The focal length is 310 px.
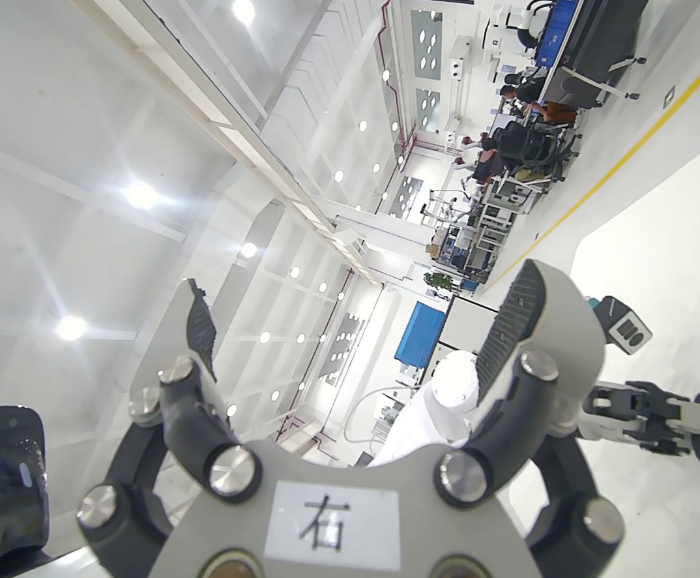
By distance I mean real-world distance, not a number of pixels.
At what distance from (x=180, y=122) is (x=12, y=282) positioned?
217.5 cm

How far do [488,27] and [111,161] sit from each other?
471.6cm

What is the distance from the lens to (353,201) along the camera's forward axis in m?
6.23

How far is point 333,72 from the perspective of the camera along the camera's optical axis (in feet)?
13.54

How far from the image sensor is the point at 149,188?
304.7 cm

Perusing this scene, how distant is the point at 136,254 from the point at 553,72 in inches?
178.87

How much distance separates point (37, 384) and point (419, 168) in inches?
274.35

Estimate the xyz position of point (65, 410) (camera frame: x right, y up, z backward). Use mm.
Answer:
(-3137, -1365, -3215)

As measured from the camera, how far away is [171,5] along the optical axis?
2306mm

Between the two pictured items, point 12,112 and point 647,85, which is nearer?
point 12,112

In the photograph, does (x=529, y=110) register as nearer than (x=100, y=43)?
No

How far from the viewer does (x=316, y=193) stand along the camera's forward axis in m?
5.02

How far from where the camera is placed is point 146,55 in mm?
2255

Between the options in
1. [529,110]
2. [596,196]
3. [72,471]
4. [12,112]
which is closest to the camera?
[12,112]

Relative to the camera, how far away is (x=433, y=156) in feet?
21.32

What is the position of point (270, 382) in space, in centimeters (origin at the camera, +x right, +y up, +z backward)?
(-151.7, -180.5, -614.7)

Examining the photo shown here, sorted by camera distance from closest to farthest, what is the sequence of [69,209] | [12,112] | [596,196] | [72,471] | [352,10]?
[12,112], [69,209], [596,196], [72,471], [352,10]

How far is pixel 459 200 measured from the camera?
20.337 ft

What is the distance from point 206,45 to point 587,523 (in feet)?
12.84

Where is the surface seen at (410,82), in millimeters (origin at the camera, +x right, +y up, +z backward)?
(1284, 4230, -6002)

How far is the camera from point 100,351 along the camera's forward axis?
3333 millimetres

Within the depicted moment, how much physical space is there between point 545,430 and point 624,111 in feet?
12.95

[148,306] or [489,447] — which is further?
[148,306]
